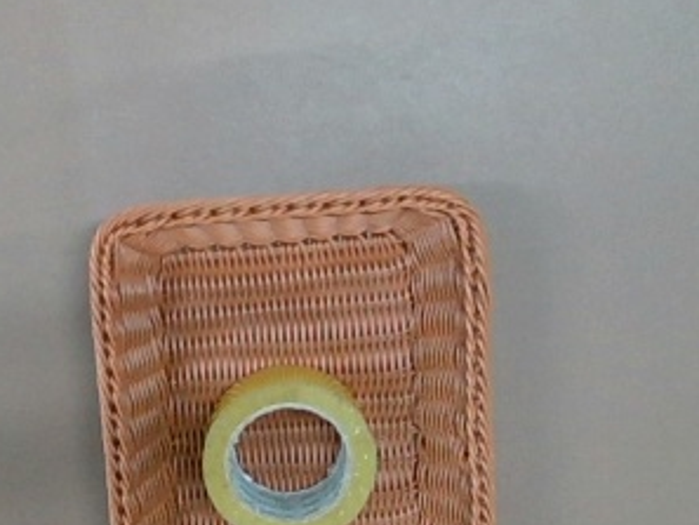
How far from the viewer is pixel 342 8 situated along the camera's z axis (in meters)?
0.601

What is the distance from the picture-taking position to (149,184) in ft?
1.975

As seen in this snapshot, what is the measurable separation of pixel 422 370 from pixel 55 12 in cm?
34.2

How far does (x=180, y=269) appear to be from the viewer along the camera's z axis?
61.3 centimetres

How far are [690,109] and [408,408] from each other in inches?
10.59

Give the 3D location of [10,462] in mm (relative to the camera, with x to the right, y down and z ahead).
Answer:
(-238, 141, 614)

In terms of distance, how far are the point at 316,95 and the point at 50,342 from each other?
24.7cm

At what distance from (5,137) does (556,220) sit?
0.372 m

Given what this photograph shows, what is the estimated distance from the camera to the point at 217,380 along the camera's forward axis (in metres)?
0.623

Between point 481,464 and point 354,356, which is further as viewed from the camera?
point 354,356

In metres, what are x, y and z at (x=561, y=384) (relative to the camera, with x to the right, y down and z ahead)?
(0.141, 0.083, 0.642)

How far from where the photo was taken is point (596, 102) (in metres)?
0.622

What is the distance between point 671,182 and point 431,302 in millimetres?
177

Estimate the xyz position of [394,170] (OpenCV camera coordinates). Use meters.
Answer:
(0.028, -0.061, 0.617)

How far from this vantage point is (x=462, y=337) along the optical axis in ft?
1.916

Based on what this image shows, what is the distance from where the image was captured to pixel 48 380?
0.611 m

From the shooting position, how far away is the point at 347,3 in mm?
601

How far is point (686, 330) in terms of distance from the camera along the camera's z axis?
0.644m

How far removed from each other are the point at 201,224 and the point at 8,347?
166 millimetres

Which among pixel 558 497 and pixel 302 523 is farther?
pixel 558 497
